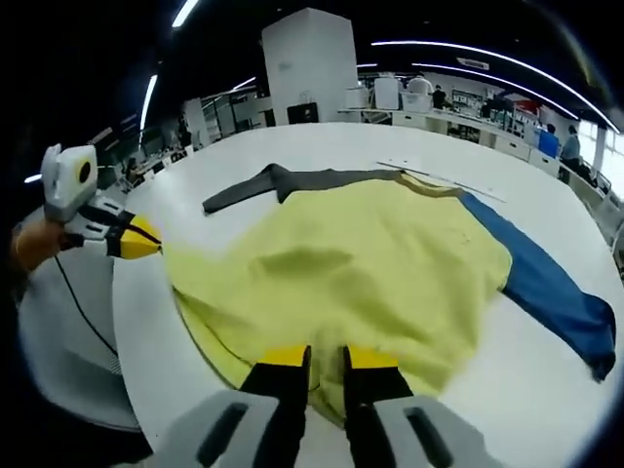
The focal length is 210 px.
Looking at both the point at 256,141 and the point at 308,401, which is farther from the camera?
the point at 256,141

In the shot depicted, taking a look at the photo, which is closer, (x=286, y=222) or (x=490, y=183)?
(x=286, y=222)

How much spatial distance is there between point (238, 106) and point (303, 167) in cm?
610.0

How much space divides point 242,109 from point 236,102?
1.034 ft

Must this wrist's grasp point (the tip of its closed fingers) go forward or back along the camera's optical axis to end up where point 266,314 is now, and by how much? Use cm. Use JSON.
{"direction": "forward", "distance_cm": 3.2}

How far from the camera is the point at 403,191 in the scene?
0.982 ft

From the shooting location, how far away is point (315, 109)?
2152mm

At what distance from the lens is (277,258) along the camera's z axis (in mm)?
195

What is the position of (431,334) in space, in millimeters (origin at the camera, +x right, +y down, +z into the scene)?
(81, 64, 127)

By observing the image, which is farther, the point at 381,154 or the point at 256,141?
the point at 256,141

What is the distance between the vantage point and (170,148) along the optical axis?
3993 millimetres

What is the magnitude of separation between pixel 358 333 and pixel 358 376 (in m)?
0.069

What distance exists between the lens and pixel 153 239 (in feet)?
0.554

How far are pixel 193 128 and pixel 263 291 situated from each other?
21.662 feet

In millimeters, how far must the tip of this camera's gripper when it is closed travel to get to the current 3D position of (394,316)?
46

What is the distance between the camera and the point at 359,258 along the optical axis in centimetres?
18.6

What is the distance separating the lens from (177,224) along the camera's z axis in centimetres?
33.3

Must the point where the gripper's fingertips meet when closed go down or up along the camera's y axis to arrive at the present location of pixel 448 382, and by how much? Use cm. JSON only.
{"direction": "down", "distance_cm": 4.0}

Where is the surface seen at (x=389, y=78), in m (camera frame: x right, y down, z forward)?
(0.727, -1.849, 1.566)

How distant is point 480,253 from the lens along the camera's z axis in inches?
7.05

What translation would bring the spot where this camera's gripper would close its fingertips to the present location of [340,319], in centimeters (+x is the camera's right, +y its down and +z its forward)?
(0.3, -0.1, 2.6)

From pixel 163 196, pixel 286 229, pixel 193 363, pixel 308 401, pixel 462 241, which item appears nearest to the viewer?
pixel 308 401

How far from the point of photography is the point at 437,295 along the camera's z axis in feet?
0.509

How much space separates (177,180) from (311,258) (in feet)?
2.532

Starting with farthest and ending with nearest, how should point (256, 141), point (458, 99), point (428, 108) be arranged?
point (458, 99), point (428, 108), point (256, 141)

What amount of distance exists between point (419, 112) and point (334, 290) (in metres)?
2.304

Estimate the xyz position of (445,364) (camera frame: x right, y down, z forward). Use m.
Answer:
(0.087, 0.081, 0.109)
